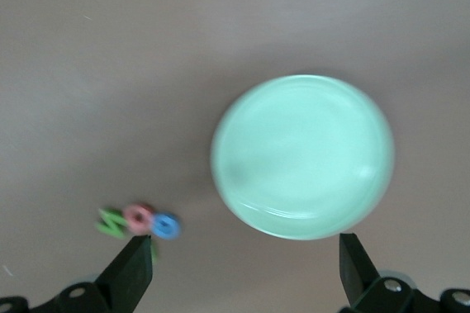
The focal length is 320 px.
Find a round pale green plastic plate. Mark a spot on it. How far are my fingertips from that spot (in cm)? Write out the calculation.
Where the fingertips would meet: at (245, 239), depth ≈ 16.4 cm
Round pale green plastic plate: at (301, 149), depth ≈ 37.9 cm
Forward = object depth - fingertip depth = 37.9 - 16.4 = 21.5 cm
Right of the fingertips ≈ 5.3 cm
Down from the fingertips ≈ -3.0 cm
Distance = √(forward² + right² + down²) = √(21.5² + 5.3² + (-3.0)²) = 22.3 cm
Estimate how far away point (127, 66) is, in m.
0.361
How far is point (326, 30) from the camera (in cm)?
35.3
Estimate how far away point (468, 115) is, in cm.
37.5
